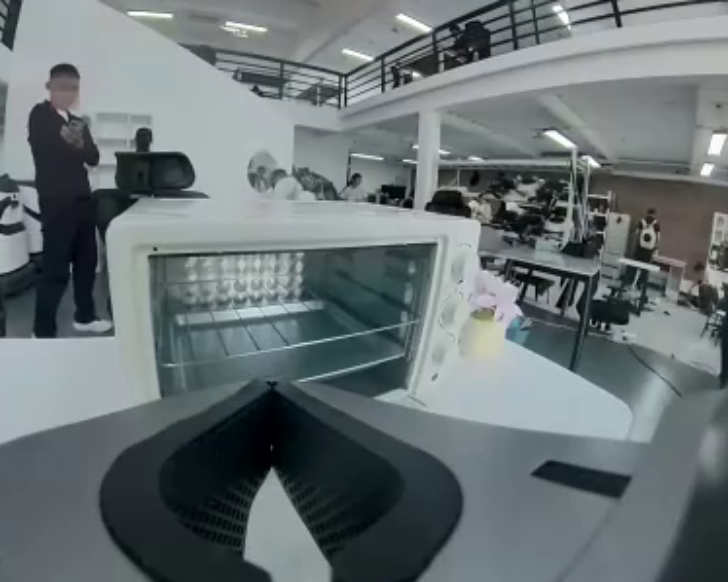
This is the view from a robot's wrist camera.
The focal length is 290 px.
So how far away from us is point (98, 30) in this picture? Its depth is about 170.3 centimeters.
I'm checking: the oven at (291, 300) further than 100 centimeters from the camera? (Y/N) N.
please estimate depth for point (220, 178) 347.1 centimeters from the camera.
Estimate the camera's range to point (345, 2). I'd estimate 493.2 centimeters.
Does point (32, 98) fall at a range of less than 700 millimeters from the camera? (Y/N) N.
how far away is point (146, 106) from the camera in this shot Point (146, 106) sits about 246.5 centimeters away.
